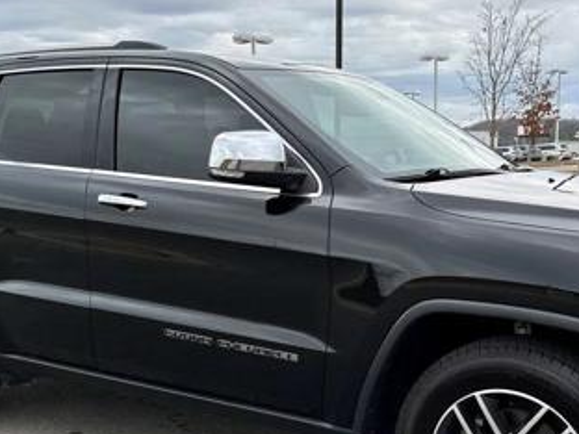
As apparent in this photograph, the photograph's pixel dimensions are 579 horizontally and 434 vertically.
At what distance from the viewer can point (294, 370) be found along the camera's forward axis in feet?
10.9

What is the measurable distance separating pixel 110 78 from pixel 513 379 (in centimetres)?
217

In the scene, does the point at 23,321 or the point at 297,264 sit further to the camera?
the point at 23,321

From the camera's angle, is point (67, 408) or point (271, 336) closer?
point (271, 336)

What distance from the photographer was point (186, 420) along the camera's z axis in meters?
4.70

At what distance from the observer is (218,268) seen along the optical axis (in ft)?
11.4

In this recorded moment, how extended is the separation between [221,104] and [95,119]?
0.66m

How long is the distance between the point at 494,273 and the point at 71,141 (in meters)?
2.06

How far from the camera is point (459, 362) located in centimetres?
300

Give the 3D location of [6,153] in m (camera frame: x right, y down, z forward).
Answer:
(-1.31, -0.29, 4.32)

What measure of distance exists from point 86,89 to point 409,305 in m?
1.87

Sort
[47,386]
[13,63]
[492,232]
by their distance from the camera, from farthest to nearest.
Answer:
[47,386]
[13,63]
[492,232]

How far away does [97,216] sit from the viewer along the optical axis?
3843mm

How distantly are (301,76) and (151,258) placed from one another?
1.01 metres

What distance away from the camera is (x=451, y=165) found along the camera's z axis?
152 inches

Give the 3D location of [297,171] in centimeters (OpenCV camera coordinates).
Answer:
(3, -16, 335)

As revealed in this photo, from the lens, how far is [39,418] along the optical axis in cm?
480

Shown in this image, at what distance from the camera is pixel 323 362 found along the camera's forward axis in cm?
325

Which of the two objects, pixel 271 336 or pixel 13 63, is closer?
pixel 271 336

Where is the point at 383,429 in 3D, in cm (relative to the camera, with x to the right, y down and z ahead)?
(35, 79, 332)

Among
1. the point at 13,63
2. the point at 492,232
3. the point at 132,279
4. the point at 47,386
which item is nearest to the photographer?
the point at 492,232

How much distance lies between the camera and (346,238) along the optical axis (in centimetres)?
320

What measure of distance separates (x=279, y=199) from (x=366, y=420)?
859 millimetres
